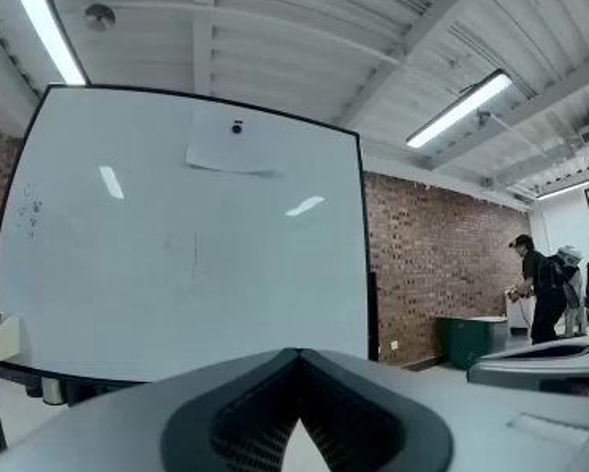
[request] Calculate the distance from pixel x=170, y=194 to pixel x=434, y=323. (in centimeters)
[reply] 321.3cm
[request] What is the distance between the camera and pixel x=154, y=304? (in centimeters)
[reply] 54.8cm
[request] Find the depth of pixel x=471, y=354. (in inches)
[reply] 90.6in
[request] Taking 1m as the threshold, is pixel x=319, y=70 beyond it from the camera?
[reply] yes
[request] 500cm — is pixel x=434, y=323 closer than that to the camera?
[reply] yes
